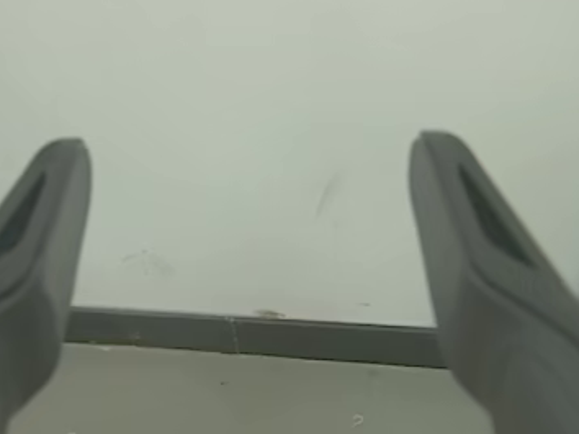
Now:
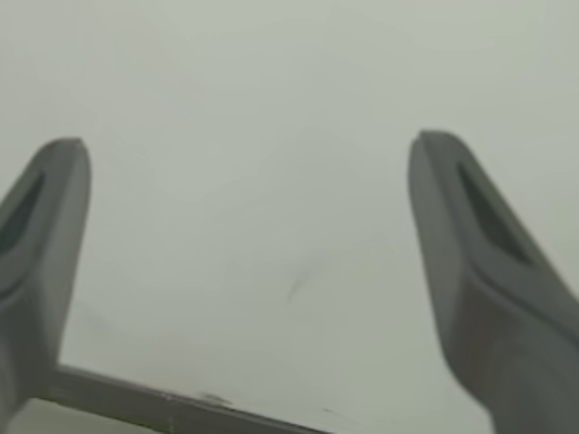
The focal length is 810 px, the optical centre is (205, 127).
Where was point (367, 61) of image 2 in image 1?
[350, 1]
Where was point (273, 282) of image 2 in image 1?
[303, 200]
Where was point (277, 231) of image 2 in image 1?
[300, 155]
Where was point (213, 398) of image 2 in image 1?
[266, 314]
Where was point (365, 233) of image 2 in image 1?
[371, 143]
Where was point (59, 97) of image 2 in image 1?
[108, 74]
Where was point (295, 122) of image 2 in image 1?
[301, 60]
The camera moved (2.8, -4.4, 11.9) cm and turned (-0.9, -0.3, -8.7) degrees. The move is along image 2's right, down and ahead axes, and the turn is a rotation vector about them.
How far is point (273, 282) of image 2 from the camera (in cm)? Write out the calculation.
Same point in image 1: (303, 200)
Lens distortion: small
With the camera's turn undone = (303, 200) rotated by (0.9, 0.3, 8.7) degrees = (296, 202)
Parallax in y = 202 - 282 = -80 px
Pixels from centre = 202 - 127 = 75 px
Depth = (focal length × move down - pixels from centre × move ahead) / parallax = (810 × (-4.4) - 75 × 11.9) / (-80) = (-3564 - 892.5) / (-80) = -4456.5 / (-80) = 55.7 cm
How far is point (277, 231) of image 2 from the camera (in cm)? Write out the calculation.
Same point in image 1: (300, 155)
Lens distortion: small
With the camera's turn undone = (300, 155) rotated by (0.9, 0.3, 8.7) degrees = (300, 157)
Parallax in y = 157 - 231 = -74 px
Pixels from centre = 157 - 127 = 30 px
Depth = (focal length × move down - pixels from centre × move ahead) / parallax = (810 × (-4.4) - 30 × 11.9) / (-74) = (-3564 - 357) / (-74) = -3921 / (-74) = 53.0 cm
